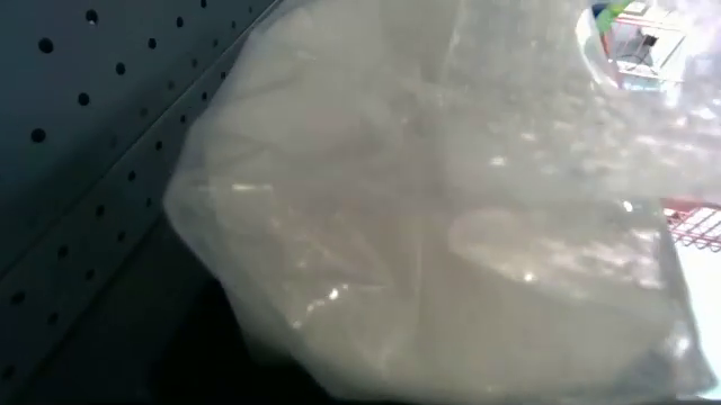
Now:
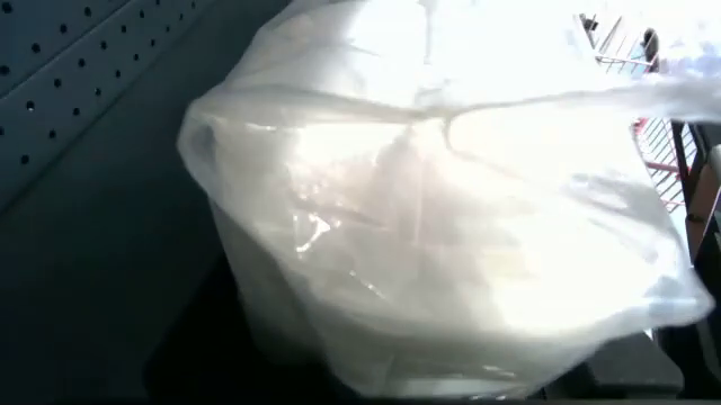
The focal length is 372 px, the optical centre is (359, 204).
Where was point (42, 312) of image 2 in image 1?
out of view
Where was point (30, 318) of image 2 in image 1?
out of view
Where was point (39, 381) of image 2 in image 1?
out of view
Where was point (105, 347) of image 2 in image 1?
out of view
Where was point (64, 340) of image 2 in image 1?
out of view
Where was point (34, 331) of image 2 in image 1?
out of view
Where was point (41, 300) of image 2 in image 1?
out of view
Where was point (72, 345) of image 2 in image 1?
out of view
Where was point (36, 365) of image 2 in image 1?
out of view
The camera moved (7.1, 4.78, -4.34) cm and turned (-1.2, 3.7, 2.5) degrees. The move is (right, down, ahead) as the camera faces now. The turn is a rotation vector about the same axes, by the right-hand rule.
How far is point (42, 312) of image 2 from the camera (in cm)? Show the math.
Same point in image 1: out of view, so can't triangulate
Estimated depth ≈ 20.5 cm
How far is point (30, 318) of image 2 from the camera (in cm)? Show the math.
Same point in image 1: out of view, so can't triangulate
Estimated depth ≈ 20.3 cm
